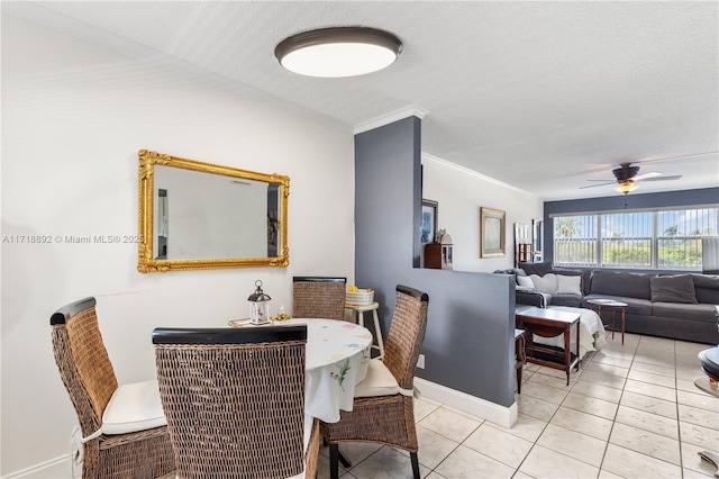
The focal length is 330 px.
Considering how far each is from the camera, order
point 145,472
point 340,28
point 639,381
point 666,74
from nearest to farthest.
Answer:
point 145,472
point 340,28
point 666,74
point 639,381

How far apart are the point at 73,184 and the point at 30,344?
85cm

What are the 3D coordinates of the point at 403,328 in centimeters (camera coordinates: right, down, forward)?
(26, 52, 196)

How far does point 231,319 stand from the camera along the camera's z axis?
2.42 metres

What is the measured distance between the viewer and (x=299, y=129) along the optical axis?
288 cm

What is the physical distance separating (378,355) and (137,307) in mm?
2145

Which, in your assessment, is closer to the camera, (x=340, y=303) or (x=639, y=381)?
(x=340, y=303)

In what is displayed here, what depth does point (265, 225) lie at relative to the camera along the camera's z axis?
2.62 m

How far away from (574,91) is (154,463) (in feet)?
11.1

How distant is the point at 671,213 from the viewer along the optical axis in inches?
253

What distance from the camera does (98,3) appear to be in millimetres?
1627

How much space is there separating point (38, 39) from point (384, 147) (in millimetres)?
2351

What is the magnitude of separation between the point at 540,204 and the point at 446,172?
4.34 meters

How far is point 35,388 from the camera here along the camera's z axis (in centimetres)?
171

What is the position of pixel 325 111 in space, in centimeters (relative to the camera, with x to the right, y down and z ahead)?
(-30, -112, 291)

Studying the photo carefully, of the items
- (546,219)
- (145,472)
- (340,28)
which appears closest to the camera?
(145,472)

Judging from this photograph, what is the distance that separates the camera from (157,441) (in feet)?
4.82

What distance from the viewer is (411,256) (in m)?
2.91

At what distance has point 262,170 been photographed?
8.60 feet

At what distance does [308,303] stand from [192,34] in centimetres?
192

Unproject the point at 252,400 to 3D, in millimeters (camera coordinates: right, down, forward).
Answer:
(-347, 521, 1076)

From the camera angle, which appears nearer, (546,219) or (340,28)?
(340,28)

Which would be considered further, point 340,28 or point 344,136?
point 344,136
